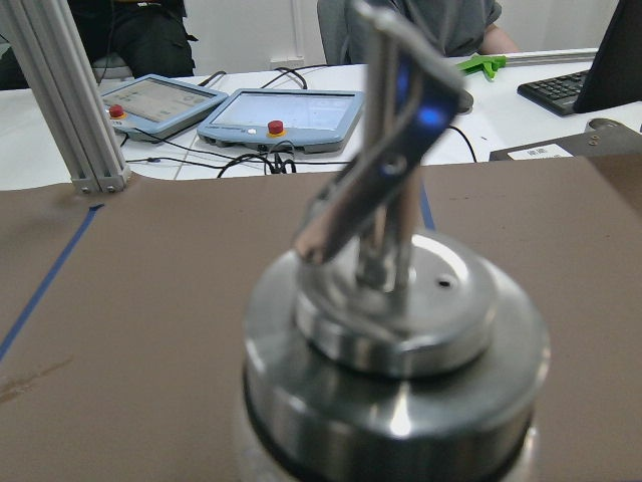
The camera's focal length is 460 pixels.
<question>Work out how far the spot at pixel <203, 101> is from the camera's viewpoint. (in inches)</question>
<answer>~39.3 inches.</answer>
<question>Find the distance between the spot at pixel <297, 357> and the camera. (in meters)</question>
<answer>~0.162 meters.</answer>
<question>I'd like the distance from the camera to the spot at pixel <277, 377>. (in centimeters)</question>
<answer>~15.9 centimeters.</answer>
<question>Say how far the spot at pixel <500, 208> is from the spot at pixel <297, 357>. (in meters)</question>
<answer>~0.414 meters.</answer>
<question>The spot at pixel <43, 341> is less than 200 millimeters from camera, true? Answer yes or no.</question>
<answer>No.</answer>
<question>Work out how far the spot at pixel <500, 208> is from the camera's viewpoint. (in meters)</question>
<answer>~0.514 meters.</answer>
